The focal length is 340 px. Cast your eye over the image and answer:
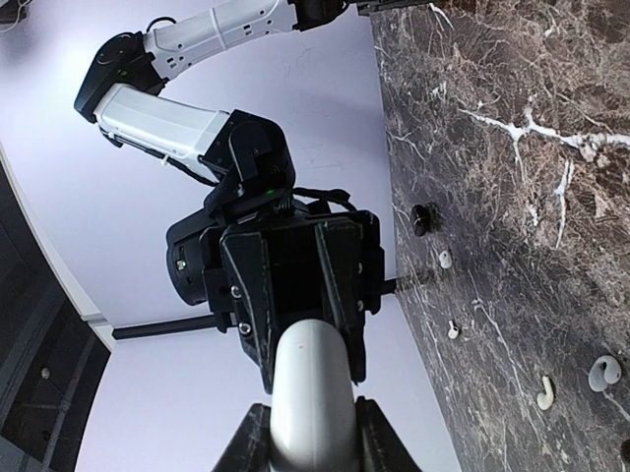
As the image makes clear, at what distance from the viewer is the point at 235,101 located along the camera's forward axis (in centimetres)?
65.5

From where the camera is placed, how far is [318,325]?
0.343 feet

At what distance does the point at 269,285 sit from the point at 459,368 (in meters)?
0.466

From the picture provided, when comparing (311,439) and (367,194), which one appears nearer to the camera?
(311,439)

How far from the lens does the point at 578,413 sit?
0.183 metres

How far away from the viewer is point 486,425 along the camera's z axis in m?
0.373

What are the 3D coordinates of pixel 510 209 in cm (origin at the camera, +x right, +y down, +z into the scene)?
(18.6, -2.5, 27.0)

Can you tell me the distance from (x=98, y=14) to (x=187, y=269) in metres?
0.651

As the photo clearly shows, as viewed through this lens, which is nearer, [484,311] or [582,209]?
[582,209]

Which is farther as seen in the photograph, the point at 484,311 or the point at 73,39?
the point at 73,39

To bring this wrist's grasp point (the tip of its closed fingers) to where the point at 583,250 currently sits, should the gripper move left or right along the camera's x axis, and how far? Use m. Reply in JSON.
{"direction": "right", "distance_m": 0.187}

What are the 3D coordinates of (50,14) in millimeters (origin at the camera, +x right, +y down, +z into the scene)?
(-560, -488, 474)

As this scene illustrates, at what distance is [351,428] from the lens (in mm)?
74

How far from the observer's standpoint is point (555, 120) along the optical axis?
7.03 inches

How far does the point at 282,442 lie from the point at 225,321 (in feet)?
0.426

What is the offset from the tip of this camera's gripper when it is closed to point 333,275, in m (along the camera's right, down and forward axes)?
(0.008, -0.038, 0.045)

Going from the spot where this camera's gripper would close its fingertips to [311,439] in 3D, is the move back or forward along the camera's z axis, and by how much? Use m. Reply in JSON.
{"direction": "back", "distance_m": 0.023}

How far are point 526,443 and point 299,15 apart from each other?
0.577m

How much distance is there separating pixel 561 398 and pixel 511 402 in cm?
10.8

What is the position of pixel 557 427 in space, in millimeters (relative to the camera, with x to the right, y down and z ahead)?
(226, 171, 211)

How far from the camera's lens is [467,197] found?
0.357m

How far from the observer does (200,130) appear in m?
0.281

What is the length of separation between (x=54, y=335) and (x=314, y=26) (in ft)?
9.001

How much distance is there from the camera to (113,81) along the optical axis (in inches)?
12.34

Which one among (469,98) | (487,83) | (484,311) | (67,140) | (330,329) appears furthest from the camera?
(67,140)

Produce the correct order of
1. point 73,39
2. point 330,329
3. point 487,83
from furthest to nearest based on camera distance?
1. point 73,39
2. point 487,83
3. point 330,329

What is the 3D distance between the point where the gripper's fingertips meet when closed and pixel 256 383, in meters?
0.784
